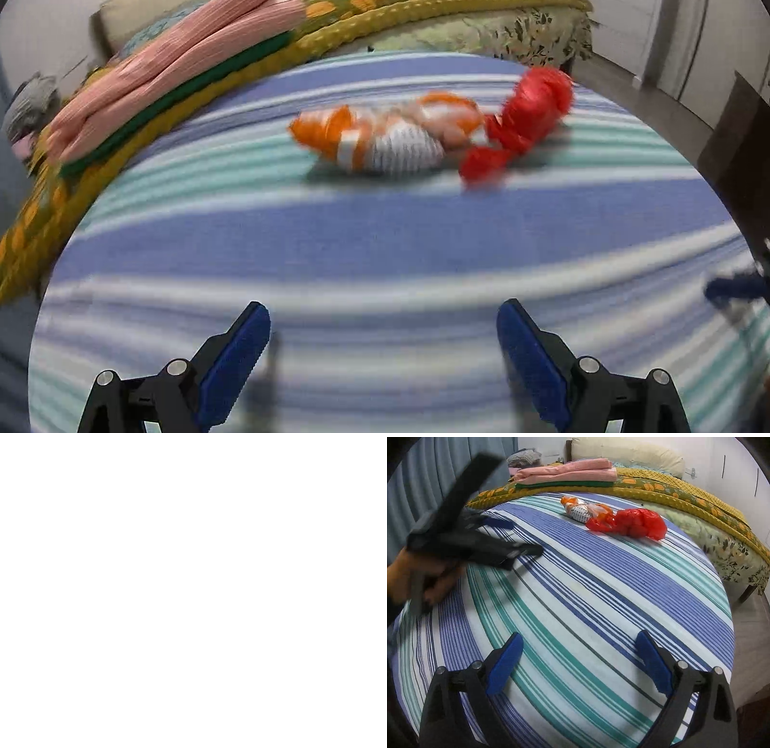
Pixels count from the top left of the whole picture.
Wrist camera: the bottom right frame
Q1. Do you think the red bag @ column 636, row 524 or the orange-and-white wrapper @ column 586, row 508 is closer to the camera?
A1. The red bag.

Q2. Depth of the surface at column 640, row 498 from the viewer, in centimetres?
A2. About 38.8cm.

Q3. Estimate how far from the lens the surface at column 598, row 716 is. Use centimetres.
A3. About 7.8cm.

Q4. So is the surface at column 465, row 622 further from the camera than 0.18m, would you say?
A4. Nope.

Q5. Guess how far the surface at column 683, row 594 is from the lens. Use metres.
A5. About 0.140m.

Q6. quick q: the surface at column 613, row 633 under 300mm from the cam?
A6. Yep.

